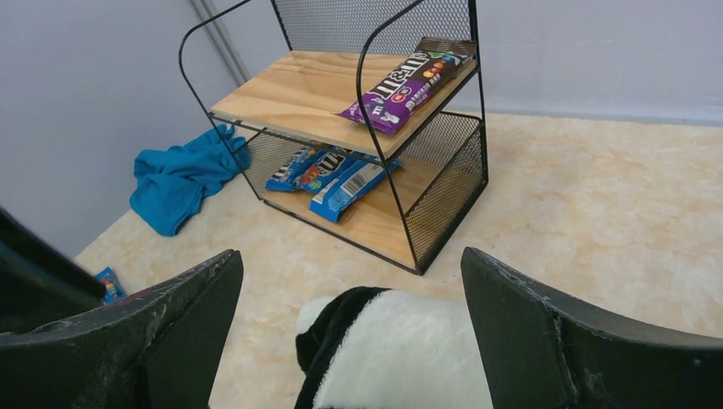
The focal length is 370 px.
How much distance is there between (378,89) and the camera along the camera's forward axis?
328 mm

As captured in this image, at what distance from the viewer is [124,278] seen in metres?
0.547

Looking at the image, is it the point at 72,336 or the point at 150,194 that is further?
the point at 150,194

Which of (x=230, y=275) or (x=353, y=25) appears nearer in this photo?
(x=230, y=275)

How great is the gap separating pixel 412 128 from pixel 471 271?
0.192m

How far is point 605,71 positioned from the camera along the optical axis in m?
0.475

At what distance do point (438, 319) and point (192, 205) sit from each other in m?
0.515

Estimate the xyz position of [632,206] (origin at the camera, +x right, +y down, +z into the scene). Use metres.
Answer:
(0.285, 0.000, 0.384)

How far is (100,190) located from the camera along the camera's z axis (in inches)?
26.93

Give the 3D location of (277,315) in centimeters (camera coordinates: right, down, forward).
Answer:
(-9.6, 12.4, 42.0)

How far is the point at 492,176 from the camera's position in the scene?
1.548ft

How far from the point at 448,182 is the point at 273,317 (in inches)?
10.54

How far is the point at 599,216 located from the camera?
387mm

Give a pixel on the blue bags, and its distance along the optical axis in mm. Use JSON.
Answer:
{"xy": [334, 172], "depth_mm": 520}

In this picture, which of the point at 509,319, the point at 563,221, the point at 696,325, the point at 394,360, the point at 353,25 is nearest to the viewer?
the point at 509,319

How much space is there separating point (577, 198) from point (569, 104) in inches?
7.49

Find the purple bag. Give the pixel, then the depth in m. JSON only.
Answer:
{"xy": [401, 84], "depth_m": 0.324}

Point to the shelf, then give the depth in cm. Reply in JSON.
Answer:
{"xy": [298, 94], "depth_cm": 41.8}

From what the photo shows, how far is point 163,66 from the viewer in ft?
2.399

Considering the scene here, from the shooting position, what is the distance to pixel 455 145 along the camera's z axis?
44.9cm
